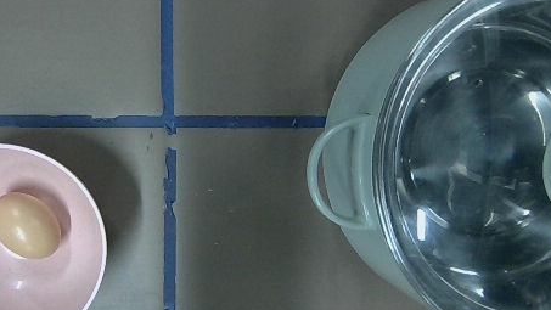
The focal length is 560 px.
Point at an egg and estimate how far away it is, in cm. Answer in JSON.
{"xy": [24, 225], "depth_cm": 42.3}
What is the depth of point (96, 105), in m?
0.458
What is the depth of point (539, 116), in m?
0.443
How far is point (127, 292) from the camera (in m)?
0.471
